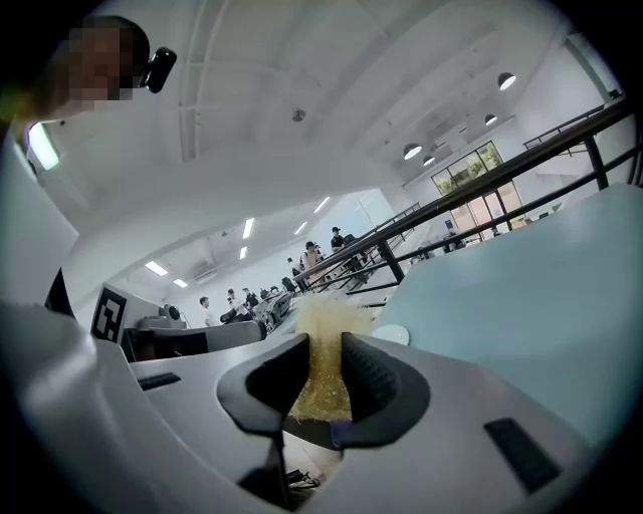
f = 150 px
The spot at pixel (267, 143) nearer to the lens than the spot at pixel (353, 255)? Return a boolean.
false
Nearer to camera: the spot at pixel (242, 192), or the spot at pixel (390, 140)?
the spot at pixel (242, 192)
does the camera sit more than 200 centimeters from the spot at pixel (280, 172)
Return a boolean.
true
